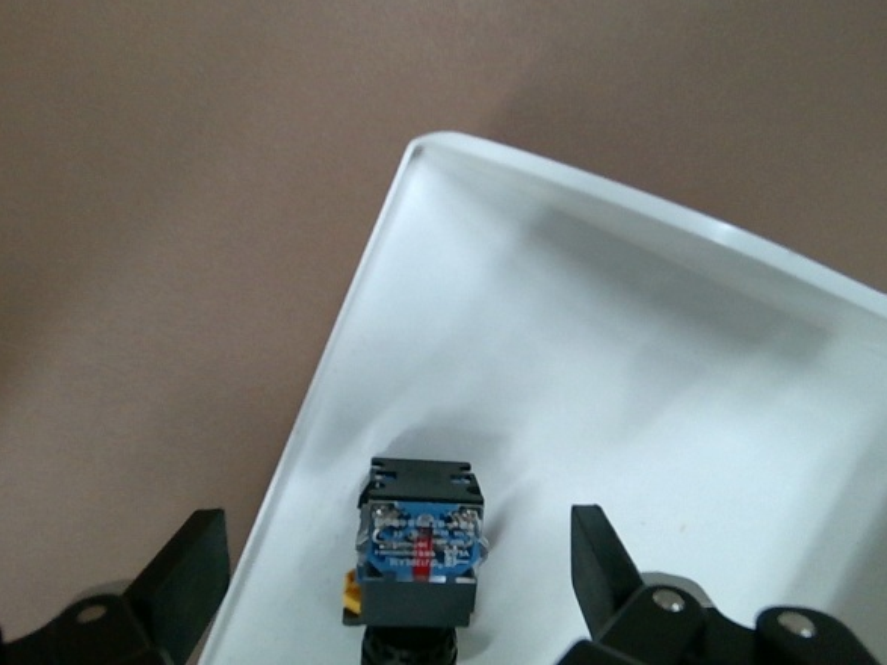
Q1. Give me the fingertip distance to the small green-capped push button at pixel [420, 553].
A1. 0.011 m

